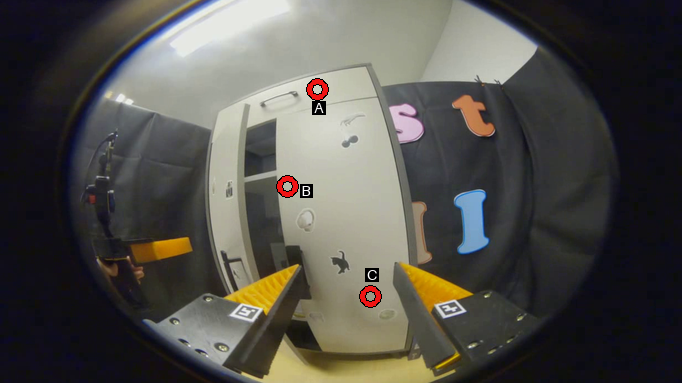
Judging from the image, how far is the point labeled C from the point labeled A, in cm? 58.9
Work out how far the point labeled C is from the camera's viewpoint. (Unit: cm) 31.1
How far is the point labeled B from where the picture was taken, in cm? 38.2
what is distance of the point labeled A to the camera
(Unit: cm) 40.8
